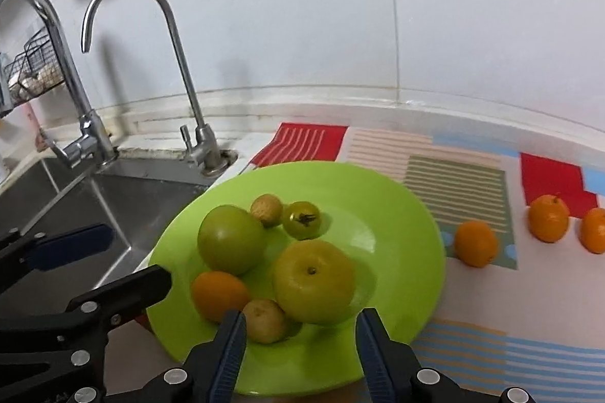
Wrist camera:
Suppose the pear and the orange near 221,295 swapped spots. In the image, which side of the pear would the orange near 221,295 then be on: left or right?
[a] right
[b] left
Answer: [a]
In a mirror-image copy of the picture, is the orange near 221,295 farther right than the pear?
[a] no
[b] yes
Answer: [b]
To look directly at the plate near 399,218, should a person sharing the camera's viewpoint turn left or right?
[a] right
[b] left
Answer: [a]
